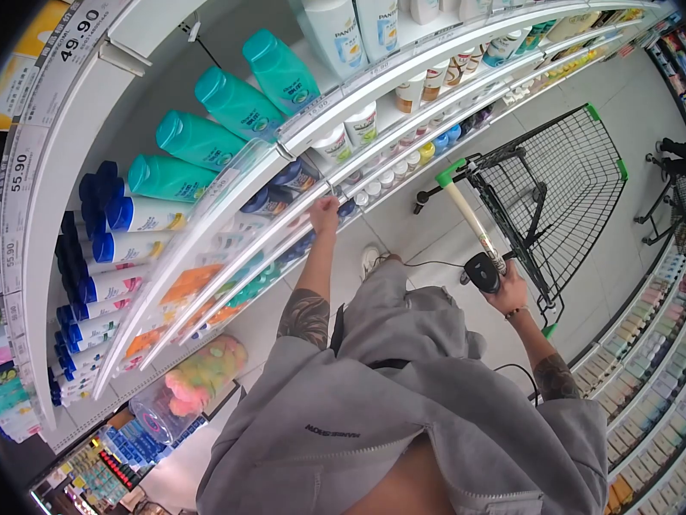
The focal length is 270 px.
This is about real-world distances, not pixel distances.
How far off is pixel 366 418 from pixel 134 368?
1104 mm

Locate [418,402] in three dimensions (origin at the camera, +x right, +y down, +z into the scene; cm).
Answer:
(9.2, 18.0, 28.4)

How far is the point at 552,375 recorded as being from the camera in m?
0.333

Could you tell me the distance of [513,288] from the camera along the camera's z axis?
0.495 m

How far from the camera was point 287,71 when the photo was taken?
0.719ft

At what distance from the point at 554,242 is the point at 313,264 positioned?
94.0 centimetres

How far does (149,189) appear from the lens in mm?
233

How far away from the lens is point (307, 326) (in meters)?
0.392

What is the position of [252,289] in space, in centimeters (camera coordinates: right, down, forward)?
(-46.7, 16.2, 130.3)

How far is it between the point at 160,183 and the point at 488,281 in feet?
1.977

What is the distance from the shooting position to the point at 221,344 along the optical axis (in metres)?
1.547

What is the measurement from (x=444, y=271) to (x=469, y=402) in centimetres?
114.0

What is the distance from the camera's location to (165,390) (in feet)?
3.683

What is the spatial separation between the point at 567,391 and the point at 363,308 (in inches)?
18.99

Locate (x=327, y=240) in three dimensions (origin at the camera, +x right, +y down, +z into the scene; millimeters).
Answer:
(-32, -35, 555)

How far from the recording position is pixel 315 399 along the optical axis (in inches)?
10.78

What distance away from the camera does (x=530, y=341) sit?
16.69 inches
